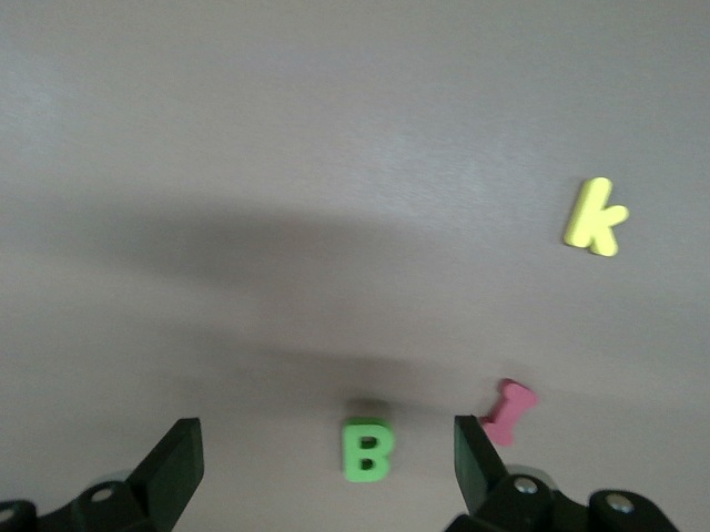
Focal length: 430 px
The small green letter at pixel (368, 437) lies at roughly 9 inches from the camera.
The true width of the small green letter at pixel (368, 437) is 1 inch.
